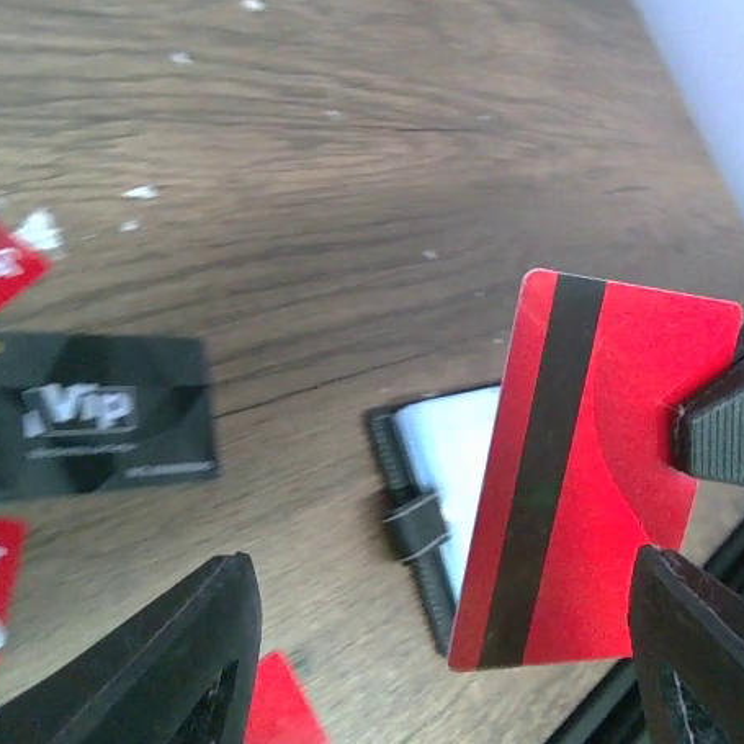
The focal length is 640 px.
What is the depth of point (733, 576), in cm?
40.0
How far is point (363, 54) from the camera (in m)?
0.358
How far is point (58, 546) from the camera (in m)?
0.189
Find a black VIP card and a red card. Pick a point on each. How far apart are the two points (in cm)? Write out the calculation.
Black VIP card: pixel (26, 416), depth ≈ 19.5 cm
Red card: pixel (582, 486), depth ≈ 13.4 cm
Difference in the image plane ≈ 15.7 cm
Depth difference = 19.5 - 13.4 = 6.1 cm
Straight-line distance = √(difference in the image plane² + depth difference²) = √(15.7² + 6.1²) = 16.8 cm
